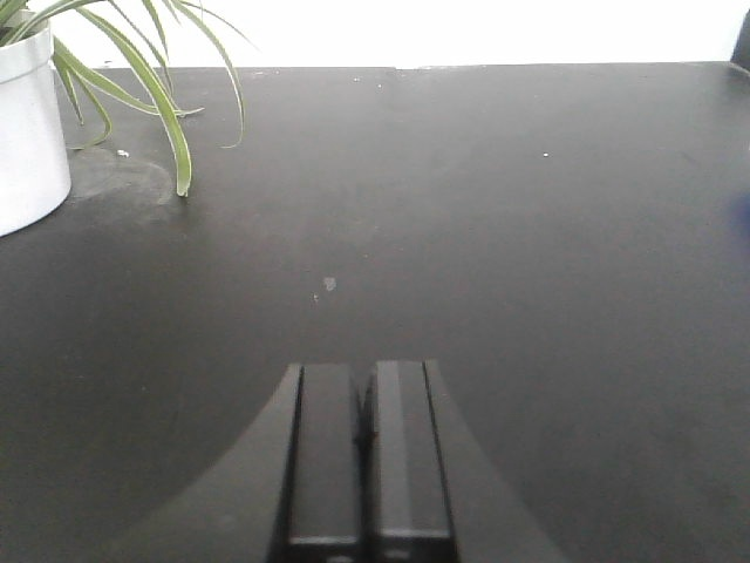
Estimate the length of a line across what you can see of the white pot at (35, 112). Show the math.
True size ~ 13.6 cm
Endpoints: (35, 35), (35, 221)
Size in the image = 221 - 35 = 186 px
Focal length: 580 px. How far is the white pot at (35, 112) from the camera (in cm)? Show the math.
Distance = focal length * true size / size in the image = 580 * 13.6 / 186 = 42.4 cm
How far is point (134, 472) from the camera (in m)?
0.264
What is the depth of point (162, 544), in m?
0.066
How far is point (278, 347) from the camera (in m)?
0.330
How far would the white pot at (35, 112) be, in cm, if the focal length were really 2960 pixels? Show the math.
Distance = focal length * true size / size in the image = 2960 * 13.6 / 186 = 216.4 cm
